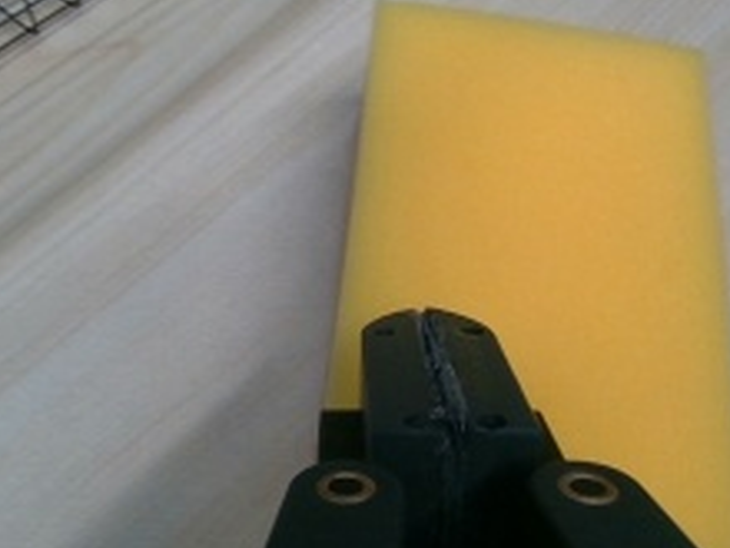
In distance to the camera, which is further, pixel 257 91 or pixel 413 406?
pixel 257 91

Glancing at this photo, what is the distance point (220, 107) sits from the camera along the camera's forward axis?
6.71 inches

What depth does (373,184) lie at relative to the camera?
5.21 inches

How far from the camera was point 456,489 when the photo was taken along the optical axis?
0.252 ft

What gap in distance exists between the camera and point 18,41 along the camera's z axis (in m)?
0.171

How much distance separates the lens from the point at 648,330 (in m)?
0.125

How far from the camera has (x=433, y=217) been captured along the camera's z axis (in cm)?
12.8

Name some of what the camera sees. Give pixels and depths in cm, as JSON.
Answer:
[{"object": "sponge", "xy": [535, 237], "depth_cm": 13.0}]

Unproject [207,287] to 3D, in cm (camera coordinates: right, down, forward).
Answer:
(-3.3, 0.3, 15.1)

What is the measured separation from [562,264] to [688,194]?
0.030 meters

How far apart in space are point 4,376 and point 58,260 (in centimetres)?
2.6

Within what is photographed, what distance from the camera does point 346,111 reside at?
0.573 feet

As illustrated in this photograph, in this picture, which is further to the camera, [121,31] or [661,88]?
[121,31]

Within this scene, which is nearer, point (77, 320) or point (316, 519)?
point (316, 519)

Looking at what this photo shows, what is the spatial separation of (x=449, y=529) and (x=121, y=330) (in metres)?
0.091

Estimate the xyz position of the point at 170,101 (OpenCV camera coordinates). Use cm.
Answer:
(-4.5, -4.0, 16.9)

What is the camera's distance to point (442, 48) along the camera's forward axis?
14.4cm

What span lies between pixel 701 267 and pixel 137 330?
10.9 centimetres
